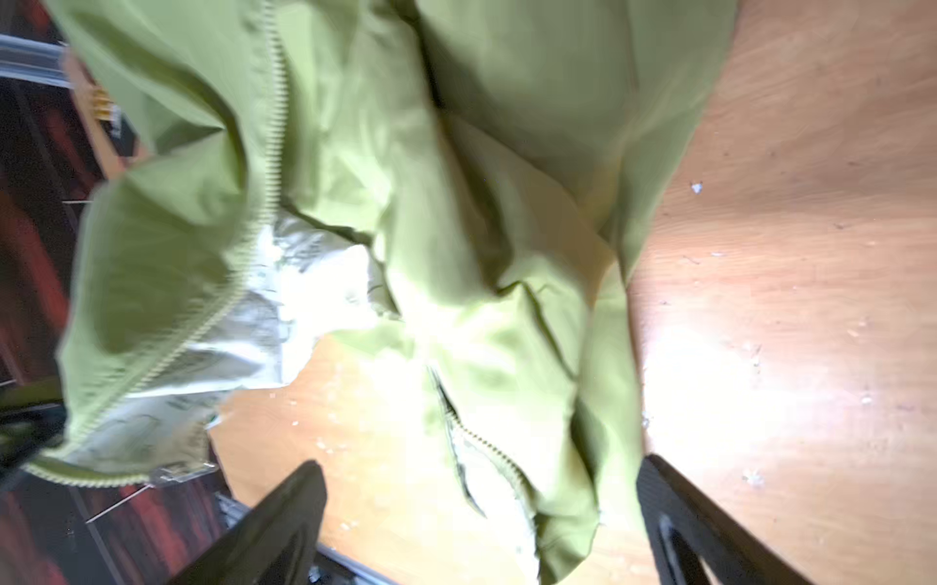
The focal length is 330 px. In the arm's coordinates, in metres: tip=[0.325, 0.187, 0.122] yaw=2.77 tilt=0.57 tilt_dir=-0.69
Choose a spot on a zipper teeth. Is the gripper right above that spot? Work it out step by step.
Zipper teeth: pixel (278, 110)
Going straight down, the gripper lands at: (576, 327)
Error right in the picture ≈ -0.165 m
Error up in the picture ≈ 0.112 m
Picture right, in the arm's axes = (cos(yaw), sin(yaw)) = (cos(2.77), sin(2.77)) = (-0.932, 0.363)
Picture up, in the arm's axes = (-sin(yaw), cos(yaw)) = (-0.363, -0.932)
Move = error right · picture right + error up · picture up = -0.165 · (-0.932, 0.363) + 0.112 · (-0.363, -0.932) = (0.113, -0.164) m
New position = tip + move = (0.325, 0.187) + (0.113, -0.164) = (0.438, 0.023) m
Distance to move = √(0.113² + (-0.164)²) = 0.199 m
Lined up (within 0.02 m)? 0.199 ≥ 0.02, so no
